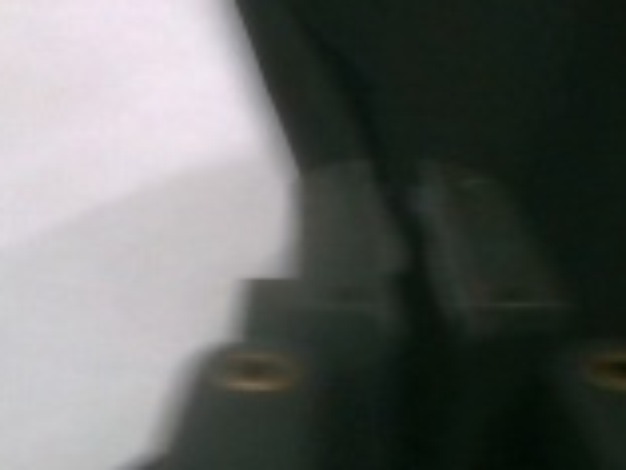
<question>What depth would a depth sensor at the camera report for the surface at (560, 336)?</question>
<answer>~7.4 cm</answer>
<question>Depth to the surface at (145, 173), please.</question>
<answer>~11.3 cm</answer>
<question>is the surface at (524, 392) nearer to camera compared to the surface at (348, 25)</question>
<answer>Yes</answer>
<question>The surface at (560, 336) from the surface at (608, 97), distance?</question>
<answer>~5.9 cm</answer>
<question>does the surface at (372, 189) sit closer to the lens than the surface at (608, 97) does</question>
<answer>Yes</answer>
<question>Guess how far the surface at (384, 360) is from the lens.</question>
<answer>~7.7 cm</answer>
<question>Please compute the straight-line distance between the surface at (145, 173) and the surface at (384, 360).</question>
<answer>~5.0 cm</answer>
